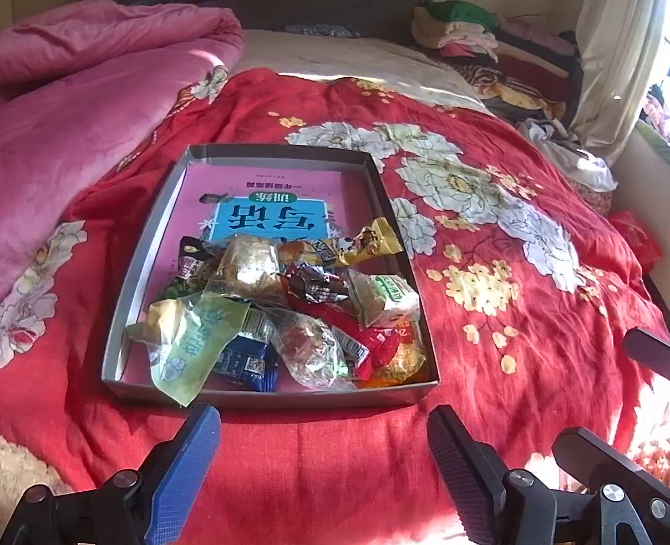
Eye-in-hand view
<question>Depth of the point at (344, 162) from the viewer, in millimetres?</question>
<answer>415</answer>
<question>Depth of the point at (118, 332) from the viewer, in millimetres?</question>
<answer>208</answer>
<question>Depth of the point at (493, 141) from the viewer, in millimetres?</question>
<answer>632</answer>
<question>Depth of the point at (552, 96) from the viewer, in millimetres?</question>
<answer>1439</answer>
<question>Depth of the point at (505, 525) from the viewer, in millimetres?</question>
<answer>55</answer>
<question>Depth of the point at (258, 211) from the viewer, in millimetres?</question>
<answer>345</answer>
